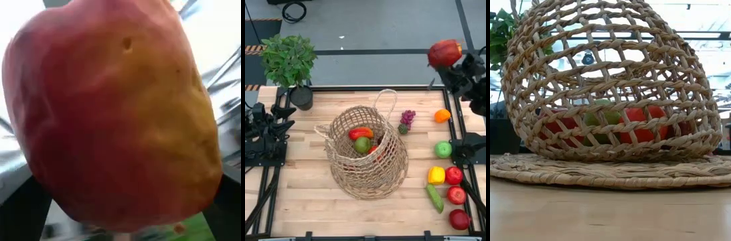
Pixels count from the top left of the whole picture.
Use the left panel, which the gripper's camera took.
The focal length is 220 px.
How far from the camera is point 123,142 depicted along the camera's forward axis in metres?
0.07

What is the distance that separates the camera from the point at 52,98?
0.216 feet

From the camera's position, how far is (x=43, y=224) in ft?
0.28

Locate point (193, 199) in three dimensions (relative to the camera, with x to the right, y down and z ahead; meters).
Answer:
(0.025, 0.027, 0.077)

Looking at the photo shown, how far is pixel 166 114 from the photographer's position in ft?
0.23

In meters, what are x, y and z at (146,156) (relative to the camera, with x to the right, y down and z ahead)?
(0.008, 0.011, 0.070)

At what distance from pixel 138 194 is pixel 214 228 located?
39mm

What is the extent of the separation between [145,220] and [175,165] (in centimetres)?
2.4

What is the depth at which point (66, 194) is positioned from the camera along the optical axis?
0.248 ft

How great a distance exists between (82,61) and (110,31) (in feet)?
0.04

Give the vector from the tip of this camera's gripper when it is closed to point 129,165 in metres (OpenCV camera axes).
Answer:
(0.001, -0.004, -0.039)

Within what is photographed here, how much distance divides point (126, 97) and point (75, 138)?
0.80 inches

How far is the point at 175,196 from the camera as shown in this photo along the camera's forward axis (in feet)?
0.25

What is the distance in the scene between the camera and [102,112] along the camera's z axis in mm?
65

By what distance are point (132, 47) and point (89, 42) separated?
13 mm

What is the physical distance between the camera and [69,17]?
6.3 cm

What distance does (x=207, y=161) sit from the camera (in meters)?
0.07

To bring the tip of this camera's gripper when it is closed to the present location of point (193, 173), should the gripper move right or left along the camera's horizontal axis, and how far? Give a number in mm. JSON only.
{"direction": "right", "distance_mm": 22}

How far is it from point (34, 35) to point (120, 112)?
35 millimetres

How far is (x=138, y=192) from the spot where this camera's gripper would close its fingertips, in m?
0.04

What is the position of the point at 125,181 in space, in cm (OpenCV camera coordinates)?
(0.2, 2.0, 7.2)
